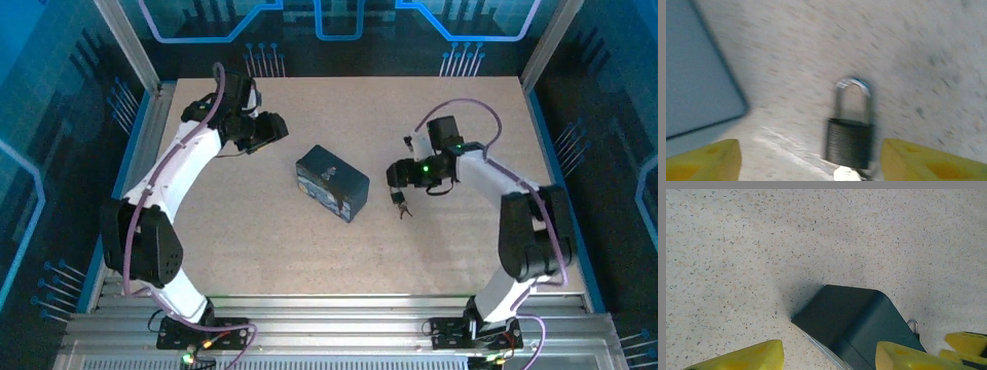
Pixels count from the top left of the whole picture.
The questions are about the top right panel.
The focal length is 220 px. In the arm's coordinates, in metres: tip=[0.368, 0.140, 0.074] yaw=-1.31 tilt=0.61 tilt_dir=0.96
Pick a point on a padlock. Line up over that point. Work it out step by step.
Padlock: at (850, 138)
Where the gripper would land: (847, 118)
Gap right in the picture ~ 0.002 m
Gap up in the picture ~ -0.012 m
Picture right, in the arm's axes = (cos(yaw), sin(yaw)) = (cos(-1.31), sin(-1.31)) = (0.258, -0.966)
Picture up, in the arm's axes = (-sin(yaw), cos(yaw)) = (0.966, 0.258)
Move = gap right * picture right + gap up * picture up = 0.002 * (0.258, -0.966) + (-0.012) * (0.966, 0.258) = (-0.011, -0.005) m
Target = tip + move = (0.368, 0.140) + (-0.011, -0.005) = (0.357, 0.135) m
Length of the move = sqrt((-0.011)**2 + (-0.005)**2) = 0.012 m
Lined up before moving (within 0.02 m)? 0.012 < 0.02, so yes
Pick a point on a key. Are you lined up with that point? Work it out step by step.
Key: at (846, 177)
Where the gripper would land: (847, 118)
Gap right in the picture ~ -0.002 m
Gap up in the picture ~ -0.041 m
Picture right, in the arm's axes = (cos(yaw), sin(yaw)) = (cos(-1.31), sin(-1.31)) = (0.258, -0.966)
Picture up, in the arm's axes = (-sin(yaw), cos(yaw)) = (0.966, 0.258)
Move = gap right * picture right + gap up * picture up = -0.002 * (0.258, -0.966) + (-0.041) * (0.966, 0.258) = (-0.040, -0.009) m
Target = tip + move = (0.368, 0.140) + (-0.040, -0.009) = (0.328, 0.131) m
Length of the move = sqrt((-0.040)**2 + (-0.009)**2) = 0.041 m
Lined up (within 0.02 m)? 0.041 >= 0.02, so no
